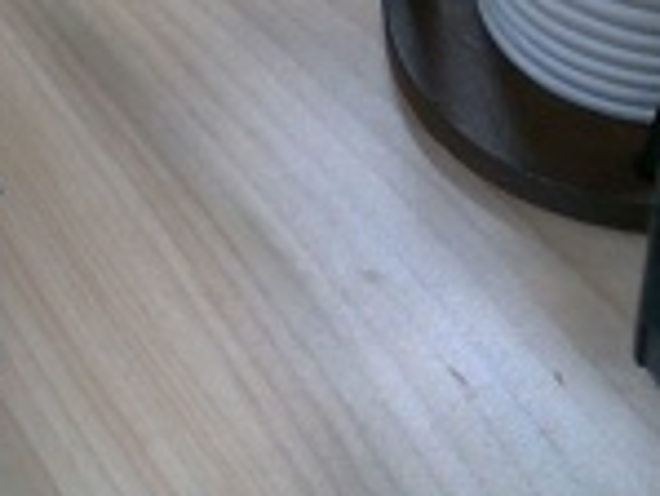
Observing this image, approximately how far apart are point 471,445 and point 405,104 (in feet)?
0.242

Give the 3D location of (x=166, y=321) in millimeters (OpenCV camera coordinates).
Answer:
(-32, 14, 187)

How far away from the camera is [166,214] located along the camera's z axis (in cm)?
19.9

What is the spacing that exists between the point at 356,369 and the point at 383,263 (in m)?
0.022

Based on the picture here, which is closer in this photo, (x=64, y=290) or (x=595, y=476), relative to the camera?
(x=595, y=476)

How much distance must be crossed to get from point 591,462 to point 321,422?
0.046 meters

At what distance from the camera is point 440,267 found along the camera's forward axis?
0.188m

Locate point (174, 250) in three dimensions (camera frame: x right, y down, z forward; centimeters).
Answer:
(-3.2, 0.0, 19.5)

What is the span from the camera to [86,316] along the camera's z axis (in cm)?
18.9

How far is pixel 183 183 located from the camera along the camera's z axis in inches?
7.95

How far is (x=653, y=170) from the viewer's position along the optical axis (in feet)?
0.578

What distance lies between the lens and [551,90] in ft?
0.623

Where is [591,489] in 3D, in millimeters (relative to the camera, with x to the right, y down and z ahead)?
(43, 39, 167)

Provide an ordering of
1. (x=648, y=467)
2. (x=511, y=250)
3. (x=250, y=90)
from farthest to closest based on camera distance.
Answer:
1. (x=250, y=90)
2. (x=511, y=250)
3. (x=648, y=467)

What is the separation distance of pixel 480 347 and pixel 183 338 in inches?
2.18

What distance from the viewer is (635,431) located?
171 millimetres

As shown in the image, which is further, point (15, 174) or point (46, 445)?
point (15, 174)

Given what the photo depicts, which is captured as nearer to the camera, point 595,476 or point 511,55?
point 595,476

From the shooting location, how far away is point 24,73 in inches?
8.69

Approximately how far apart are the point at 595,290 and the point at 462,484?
0.145ft

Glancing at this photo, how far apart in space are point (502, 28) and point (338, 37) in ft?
0.135

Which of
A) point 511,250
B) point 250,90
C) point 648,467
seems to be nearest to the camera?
point 648,467

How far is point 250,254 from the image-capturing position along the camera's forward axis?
193 millimetres
